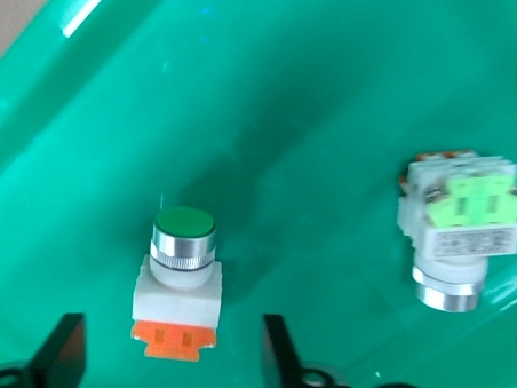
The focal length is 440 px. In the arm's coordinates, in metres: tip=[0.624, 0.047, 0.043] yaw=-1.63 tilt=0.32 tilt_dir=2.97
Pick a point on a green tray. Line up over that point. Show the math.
Green tray: pixel (249, 58)
Where the gripper would land: (178, 297)
Gap right in the image ≈ 0.031 m
Gap up in the image ≈ 0.091 m
Image right, in the arm's axes = (cos(yaw), sin(yaw)) = (cos(-1.63), sin(-1.63)) = (-0.059, -0.998)
Image up, in the arm's axes = (-sin(yaw), cos(yaw)) = (0.998, -0.059)
Move = gap right × image right + gap up × image up = 0.031 × (-0.059, -0.998) + 0.091 × (0.998, -0.059) = (0.089, -0.036) m
New position = tip + move = (0.624, 0.047) + (0.089, -0.036) = (0.713, 0.011) m
Distance to move = √(0.089² + (-0.036)²) = 0.096 m
Lined up already (within 0.02 m)? 0.096 ≥ 0.02, so no
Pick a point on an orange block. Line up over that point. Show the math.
Orange block: pixel (168, 340)
Where the gripper would land: (178, 297)
Gap right in the image ≈ -0.005 m
Gap up in the image ≈ -0.022 m
Image right, in the arm's axes = (cos(yaw), sin(yaw)) = (cos(-1.63), sin(-1.63)) = (-0.059, -0.998)
Image up, in the arm's axes = (-sin(yaw), cos(yaw)) = (0.998, -0.059)
Move = gap right × image right + gap up × image up = -0.005 × (-0.059, -0.998) + (-0.022) × (0.998, -0.059) = (-0.022, 0.006) m
New position = tip + move = (0.624, 0.047) + (-0.022, 0.006) = (0.602, 0.053) m
Distance to move = √((-0.022)² + 0.006²) = 0.023 m
Lined up already (within 0.02 m)? 0.023 ≥ 0.02, so no
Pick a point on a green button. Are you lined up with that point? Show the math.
Green button: pixel (183, 222)
Where the gripper would land: (178, 297)
Gap right in the image ≈ 0.002 m
Gap up in the image ≈ 0.027 m
Image right, in the arm's axes = (cos(yaw), sin(yaw)) = (cos(-1.63), sin(-1.63)) = (-0.059, -0.998)
Image up, in the arm's axes = (-sin(yaw), cos(yaw)) = (0.998, -0.059)
Move = gap right × image right + gap up × image up = 0.002 × (-0.059, -0.998) + 0.027 × (0.998, -0.059) = (0.027, -0.004) m
New position = tip + move = (0.624, 0.047) + (0.027, -0.004) = (0.651, 0.043) m
Distance to move = √(0.027² + (-0.004)²) = 0.027 m
Lined up (within 0.02 m)? 0.027 ≥ 0.02, so no
